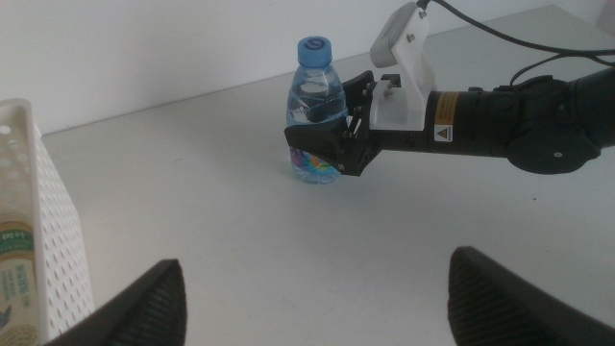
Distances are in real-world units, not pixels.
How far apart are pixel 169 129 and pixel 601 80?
1.541 ft

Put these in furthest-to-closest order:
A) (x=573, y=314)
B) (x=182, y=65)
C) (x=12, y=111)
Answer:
(x=182, y=65) > (x=12, y=111) > (x=573, y=314)

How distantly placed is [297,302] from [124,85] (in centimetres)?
36.6

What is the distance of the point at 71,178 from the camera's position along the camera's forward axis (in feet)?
1.69

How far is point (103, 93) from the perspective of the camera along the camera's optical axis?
1.847ft

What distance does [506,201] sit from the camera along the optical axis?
0.47m

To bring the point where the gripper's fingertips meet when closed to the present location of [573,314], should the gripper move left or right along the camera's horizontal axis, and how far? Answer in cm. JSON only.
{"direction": "right", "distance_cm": 4.6}

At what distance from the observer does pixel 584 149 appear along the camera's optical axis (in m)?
0.32

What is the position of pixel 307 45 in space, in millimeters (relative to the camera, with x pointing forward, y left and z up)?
(398, -1, 116)

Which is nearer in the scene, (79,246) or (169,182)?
(79,246)

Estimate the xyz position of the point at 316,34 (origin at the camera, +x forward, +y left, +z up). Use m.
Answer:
(0.633, -0.013, 0.201)

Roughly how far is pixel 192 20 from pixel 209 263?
1.003 feet

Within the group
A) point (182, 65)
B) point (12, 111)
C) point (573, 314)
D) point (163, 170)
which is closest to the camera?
point (573, 314)

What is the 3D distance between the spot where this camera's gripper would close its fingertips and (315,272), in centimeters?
30.5

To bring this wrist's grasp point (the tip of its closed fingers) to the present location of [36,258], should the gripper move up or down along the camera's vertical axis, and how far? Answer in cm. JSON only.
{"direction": "down", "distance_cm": 2.3}

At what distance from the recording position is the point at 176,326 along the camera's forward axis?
10.9cm

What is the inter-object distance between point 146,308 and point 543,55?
0.72m

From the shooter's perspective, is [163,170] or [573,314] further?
[163,170]

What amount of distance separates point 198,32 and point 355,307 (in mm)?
388

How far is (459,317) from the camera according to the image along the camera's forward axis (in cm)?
11.3

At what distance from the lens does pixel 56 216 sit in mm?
356

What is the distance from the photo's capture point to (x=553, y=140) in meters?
0.33

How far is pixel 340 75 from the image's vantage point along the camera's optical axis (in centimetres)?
65.3

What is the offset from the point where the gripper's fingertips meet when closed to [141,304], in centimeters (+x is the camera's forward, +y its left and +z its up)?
(-2.8, 3.9, 0.4)

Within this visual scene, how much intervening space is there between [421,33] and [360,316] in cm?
24.9

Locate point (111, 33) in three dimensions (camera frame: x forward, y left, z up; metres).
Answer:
(0.515, 0.230, 0.164)
